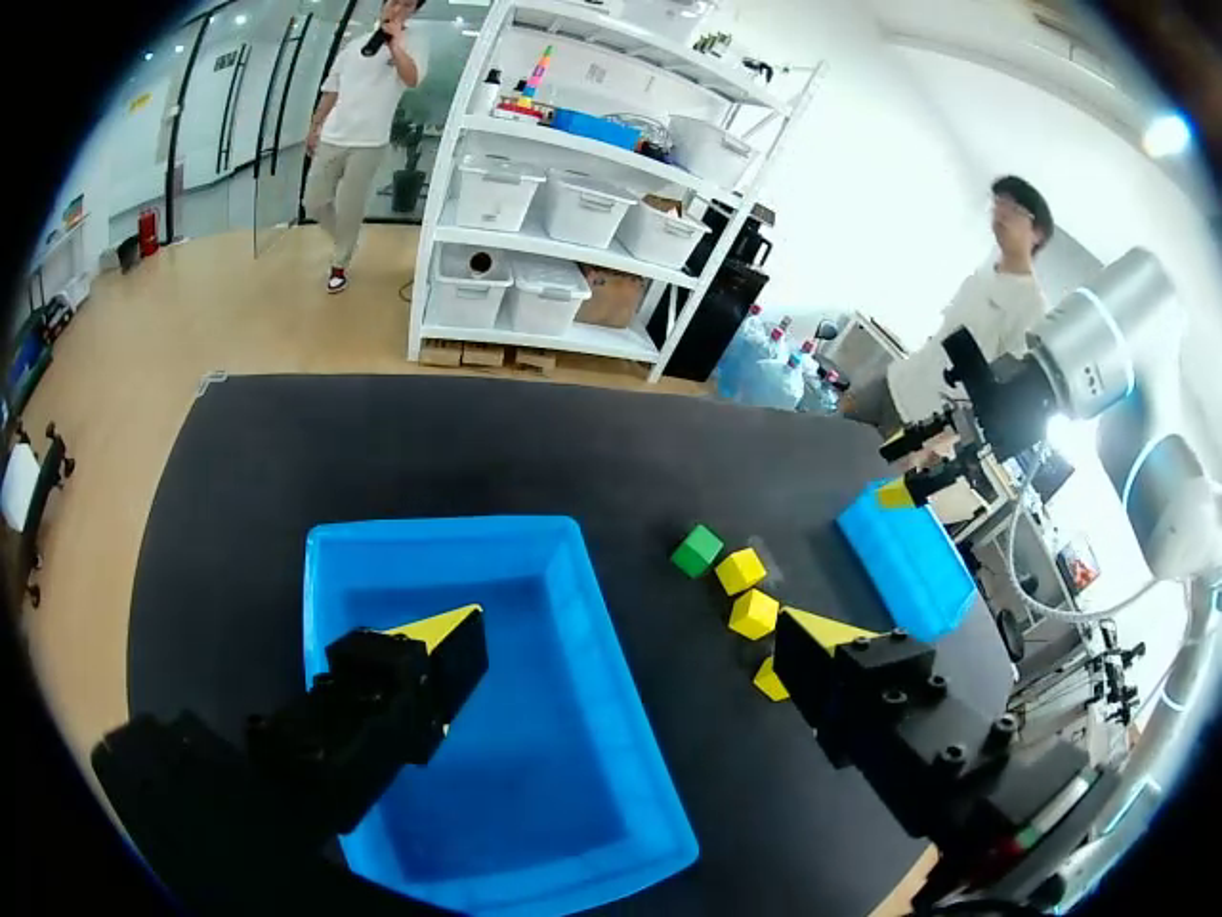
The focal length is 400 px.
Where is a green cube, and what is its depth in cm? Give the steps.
Position in the image: (697, 553)
Opposite edges: (682, 570), (713, 534)
Apparent size = sqrt((713 - 682)^2 + (570 - 534)^2) = 48 px
Physical size: about 4.2 cm
Distance from the camera = focal length * physical size / apparent size = 400 * 4.2 / 48 = 35.0 cm
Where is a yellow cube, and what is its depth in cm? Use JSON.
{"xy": [753, 619], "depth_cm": 30.8}
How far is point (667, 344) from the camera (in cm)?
175.5
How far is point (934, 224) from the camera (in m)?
2.058
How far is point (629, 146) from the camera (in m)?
1.054
